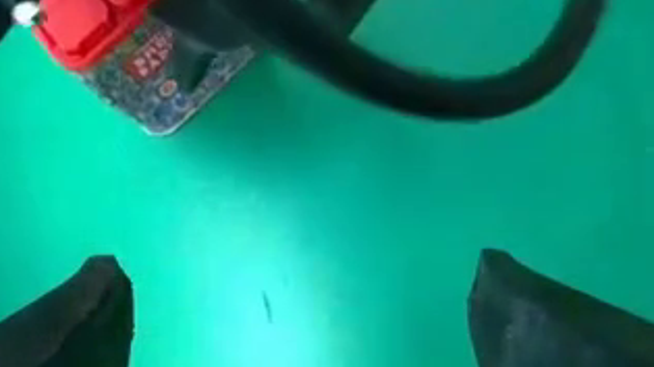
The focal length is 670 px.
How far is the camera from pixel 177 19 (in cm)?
18.6

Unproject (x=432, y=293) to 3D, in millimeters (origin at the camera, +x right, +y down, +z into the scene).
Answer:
(38, 41, 257)

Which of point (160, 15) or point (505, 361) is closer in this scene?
point (505, 361)

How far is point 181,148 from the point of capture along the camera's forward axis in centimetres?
28.6

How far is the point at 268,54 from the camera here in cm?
29.1

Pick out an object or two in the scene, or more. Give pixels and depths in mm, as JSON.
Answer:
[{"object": "red cap", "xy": [111, 1], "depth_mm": 197}]

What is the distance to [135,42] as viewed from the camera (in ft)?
0.718

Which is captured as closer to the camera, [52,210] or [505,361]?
[505,361]

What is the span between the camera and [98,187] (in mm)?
288

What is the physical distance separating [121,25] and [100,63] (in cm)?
2.0

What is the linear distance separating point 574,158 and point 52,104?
8.82 inches

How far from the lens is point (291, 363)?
257mm

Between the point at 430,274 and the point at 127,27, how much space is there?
0.141m

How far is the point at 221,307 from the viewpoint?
10.49 inches

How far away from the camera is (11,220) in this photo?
29.0 cm

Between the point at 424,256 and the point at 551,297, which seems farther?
the point at 424,256

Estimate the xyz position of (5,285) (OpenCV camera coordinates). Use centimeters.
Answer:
(-14.3, 4.5, 28.3)

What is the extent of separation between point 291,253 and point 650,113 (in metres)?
0.142
